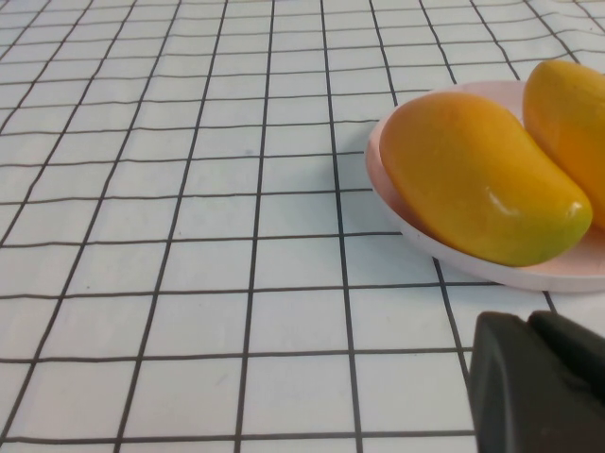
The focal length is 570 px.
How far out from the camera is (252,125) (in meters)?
0.413

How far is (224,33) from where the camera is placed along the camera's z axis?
0.530 meters

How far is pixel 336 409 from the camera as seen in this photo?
0.241 meters

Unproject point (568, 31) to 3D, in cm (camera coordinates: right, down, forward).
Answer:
(23.4, -17.6, 49.8)

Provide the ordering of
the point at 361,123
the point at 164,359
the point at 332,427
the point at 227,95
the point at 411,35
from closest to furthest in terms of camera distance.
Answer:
1. the point at 332,427
2. the point at 164,359
3. the point at 361,123
4. the point at 227,95
5. the point at 411,35

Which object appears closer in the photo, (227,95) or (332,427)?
(332,427)

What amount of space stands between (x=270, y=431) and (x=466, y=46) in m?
0.380

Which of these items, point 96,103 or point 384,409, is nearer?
point 384,409

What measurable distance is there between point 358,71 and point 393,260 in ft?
0.710

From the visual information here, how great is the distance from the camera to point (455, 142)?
0.274m

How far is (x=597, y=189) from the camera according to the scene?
0.905 feet

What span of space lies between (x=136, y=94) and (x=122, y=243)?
17.7cm

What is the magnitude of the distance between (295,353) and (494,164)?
0.411 feet

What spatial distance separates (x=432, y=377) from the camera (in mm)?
250

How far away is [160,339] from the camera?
27.4cm

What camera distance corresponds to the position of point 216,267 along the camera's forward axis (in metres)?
0.307

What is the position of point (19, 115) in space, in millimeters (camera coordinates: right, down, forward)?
(-214, -91, 442)

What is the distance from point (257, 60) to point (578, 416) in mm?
450

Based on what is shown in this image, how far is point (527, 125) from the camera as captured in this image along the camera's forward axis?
1.080 ft

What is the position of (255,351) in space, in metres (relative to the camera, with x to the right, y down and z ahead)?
(-0.020, 0.055, 0.266)

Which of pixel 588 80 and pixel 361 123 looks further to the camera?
pixel 361 123

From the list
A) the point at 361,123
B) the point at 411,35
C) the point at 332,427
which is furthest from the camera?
the point at 411,35

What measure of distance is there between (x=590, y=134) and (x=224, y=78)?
28.6 centimetres
